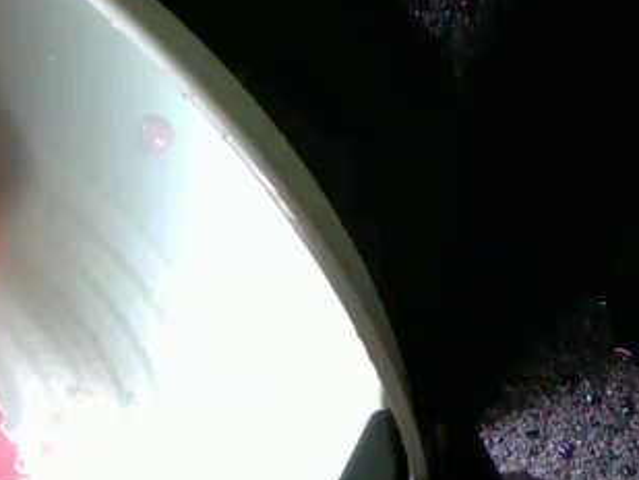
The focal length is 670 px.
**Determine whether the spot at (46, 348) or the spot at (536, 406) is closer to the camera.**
the spot at (536, 406)

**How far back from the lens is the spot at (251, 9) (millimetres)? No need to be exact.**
81 millimeters

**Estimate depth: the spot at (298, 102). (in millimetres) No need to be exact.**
84 millimeters

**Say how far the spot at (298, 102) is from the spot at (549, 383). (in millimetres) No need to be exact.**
52 millimeters

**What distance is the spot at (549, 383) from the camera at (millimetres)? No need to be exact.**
93 millimeters

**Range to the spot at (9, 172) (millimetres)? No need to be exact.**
103 millimeters

